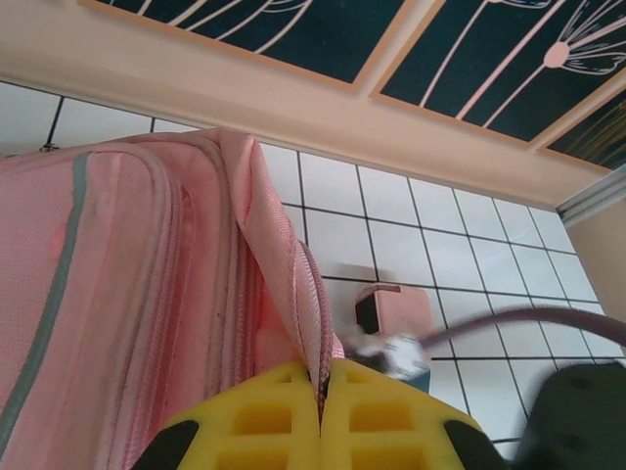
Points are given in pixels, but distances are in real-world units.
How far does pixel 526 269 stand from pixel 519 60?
0.35m

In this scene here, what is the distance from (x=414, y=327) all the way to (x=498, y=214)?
38.7 centimetres

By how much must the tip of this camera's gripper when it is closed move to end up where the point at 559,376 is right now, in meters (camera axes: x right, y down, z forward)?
(0.103, 0.024, 0.067)

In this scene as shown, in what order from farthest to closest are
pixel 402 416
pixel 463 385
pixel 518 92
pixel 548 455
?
pixel 518 92
pixel 463 385
pixel 548 455
pixel 402 416

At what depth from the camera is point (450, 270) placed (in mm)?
586

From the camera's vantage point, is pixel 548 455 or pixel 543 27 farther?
pixel 543 27

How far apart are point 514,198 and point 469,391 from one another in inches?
17.26

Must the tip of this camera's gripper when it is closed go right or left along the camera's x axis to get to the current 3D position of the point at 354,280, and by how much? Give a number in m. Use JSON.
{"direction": "right", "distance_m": 0.055}

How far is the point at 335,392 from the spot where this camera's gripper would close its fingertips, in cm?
2.1

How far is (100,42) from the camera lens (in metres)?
0.42

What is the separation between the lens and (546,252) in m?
0.72

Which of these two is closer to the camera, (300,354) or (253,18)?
(300,354)

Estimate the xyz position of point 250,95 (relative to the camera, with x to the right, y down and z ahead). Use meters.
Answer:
(-0.079, -0.186, 0.508)

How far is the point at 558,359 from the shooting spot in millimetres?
591

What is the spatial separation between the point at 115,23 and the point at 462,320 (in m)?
0.56

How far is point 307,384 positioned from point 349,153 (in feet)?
1.89

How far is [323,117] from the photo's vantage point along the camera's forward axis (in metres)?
0.56

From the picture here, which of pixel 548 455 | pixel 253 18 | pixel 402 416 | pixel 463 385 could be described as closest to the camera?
pixel 402 416

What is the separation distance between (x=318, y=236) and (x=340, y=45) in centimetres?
23.5

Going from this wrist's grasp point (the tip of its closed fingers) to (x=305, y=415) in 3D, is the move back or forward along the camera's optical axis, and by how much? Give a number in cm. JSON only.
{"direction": "back", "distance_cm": 2.8}

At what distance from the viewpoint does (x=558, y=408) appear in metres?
0.15

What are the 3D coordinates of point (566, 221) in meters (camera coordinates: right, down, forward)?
(0.569, -0.034, 0.853)

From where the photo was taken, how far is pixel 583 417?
14.6 cm

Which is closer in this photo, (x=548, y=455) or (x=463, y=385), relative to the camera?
(x=548, y=455)

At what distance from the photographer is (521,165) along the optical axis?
0.71 meters

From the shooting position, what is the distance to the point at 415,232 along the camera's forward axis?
0.59m

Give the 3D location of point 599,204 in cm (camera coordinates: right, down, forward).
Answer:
(60.3, -6.9, 80.2)
